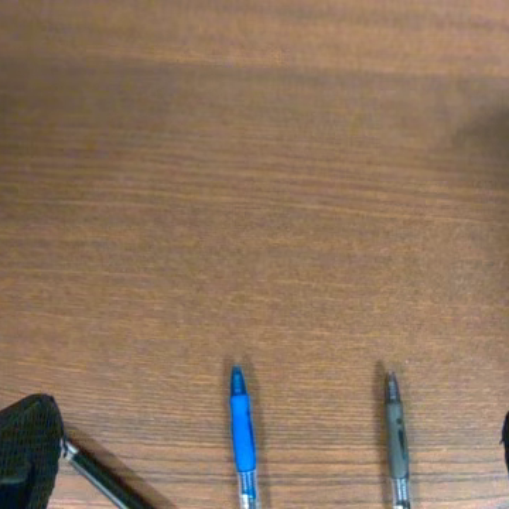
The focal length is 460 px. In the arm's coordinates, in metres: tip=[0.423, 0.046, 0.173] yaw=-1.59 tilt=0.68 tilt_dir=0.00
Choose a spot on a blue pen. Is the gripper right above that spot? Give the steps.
Blue pen: pixel (241, 407)
Where the gripper would land: (294, 381)
Error right in the picture ≈ -0.030 m
Error up in the picture ≈ -0.016 m
Picture right, in the arm's axes = (cos(yaw), sin(yaw)) = (cos(-1.59), sin(-1.59)) = (-0.019, -1.000)
Picture up, in the arm's axes = (-sin(yaw), cos(yaw)) = (1.000, -0.019)
Move = error right · picture right + error up · picture up = -0.030 · (-0.019, -1.000) + (-0.016) · (1.000, -0.019) = (-0.015, 0.030) m
Goal = tip + move = (0.423, 0.046) + (-0.015, 0.030) = (0.408, 0.076) m
Distance to move = √((-0.015)² + 0.030²) = 0.034 m
Lined up (within 0.02 m)? 0.034 ≥ 0.02, so no
